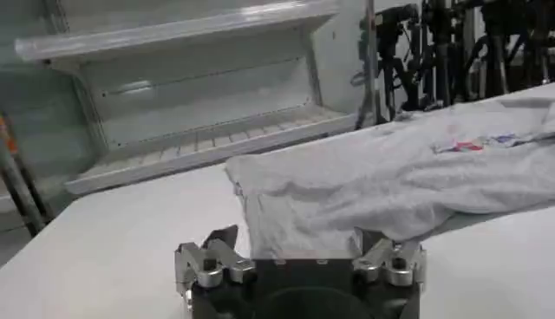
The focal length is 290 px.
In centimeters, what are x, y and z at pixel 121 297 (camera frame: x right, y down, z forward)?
(-10.9, 9.4, 19.8)

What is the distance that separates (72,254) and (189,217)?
4.19 inches

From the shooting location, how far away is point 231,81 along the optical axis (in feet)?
2.898

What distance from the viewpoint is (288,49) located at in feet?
2.976

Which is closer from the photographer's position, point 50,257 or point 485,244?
point 485,244

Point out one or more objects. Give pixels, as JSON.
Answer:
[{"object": "shirt", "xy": [373, 183]}]

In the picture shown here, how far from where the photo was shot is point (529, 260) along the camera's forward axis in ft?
0.548

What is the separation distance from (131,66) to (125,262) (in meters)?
0.715

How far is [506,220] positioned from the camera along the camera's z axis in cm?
20.5

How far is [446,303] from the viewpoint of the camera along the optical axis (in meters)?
0.147

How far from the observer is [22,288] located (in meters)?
0.226

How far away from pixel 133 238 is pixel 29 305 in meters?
0.081

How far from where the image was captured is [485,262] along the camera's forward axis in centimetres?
17.0

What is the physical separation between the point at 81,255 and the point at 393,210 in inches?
10.85

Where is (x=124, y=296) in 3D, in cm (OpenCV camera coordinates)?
(-10.7, 9.3, 19.8)

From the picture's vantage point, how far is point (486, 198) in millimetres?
228

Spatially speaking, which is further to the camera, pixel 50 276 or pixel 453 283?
pixel 50 276

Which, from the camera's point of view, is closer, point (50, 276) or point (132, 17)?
point (50, 276)
